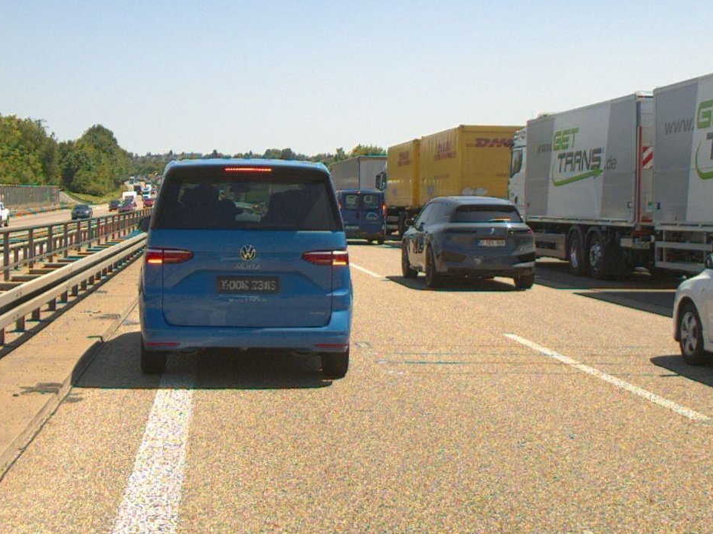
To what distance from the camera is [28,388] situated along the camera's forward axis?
31.3 ft

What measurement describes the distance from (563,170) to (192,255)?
20.3 meters

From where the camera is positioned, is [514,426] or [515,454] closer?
[515,454]

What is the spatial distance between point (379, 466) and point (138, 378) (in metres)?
4.01

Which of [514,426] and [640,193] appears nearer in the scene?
[514,426]

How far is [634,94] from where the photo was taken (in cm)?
2458

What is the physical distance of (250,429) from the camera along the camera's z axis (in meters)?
8.56

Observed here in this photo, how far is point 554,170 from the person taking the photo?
30.2 m

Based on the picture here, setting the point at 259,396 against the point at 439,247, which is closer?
the point at 259,396

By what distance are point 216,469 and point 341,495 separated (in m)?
0.96

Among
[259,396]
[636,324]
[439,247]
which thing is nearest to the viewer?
[259,396]

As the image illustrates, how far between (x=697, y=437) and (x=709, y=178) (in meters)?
13.2

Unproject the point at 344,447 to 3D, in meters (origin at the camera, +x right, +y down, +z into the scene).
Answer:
(-0.08, 1.10, 7.97)

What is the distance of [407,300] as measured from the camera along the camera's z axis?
20492 mm

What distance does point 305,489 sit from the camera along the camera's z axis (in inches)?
270

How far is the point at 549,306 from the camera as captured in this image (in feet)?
64.2

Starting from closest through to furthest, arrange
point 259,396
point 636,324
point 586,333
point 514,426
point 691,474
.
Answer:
point 691,474
point 514,426
point 259,396
point 586,333
point 636,324

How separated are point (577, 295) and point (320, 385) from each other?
1228 centimetres

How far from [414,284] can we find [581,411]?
579 inches

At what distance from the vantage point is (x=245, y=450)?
25.7 ft

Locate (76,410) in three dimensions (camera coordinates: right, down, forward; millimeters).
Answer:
(-2082, 1019, 9109)

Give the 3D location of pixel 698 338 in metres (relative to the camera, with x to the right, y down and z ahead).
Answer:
(3.38, 0.67, 12.64)

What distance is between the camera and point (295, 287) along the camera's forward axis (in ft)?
34.2
